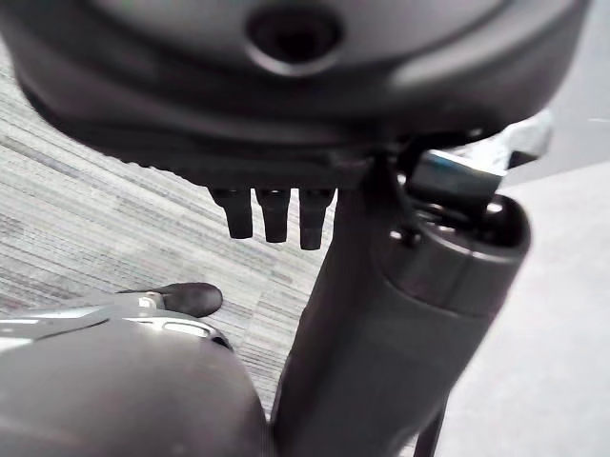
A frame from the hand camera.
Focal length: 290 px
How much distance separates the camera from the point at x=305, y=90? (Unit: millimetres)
44 millimetres
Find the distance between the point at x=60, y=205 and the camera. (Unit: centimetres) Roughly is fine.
54 centimetres
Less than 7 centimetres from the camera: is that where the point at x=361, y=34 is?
yes
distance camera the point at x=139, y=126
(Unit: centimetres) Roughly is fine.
5 centimetres
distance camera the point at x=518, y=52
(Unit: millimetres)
42 millimetres
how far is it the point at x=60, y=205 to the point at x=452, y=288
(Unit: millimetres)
695 millimetres
